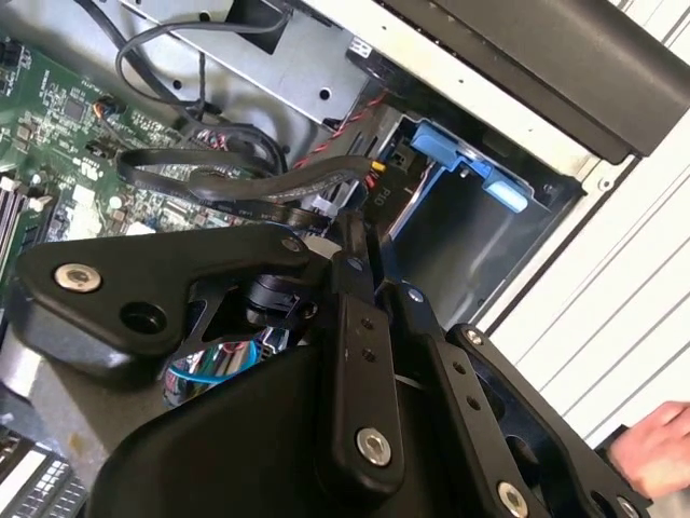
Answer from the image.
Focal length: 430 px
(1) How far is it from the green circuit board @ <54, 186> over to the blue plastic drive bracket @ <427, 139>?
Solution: 27.5cm
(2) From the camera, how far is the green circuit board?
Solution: 29.6cm
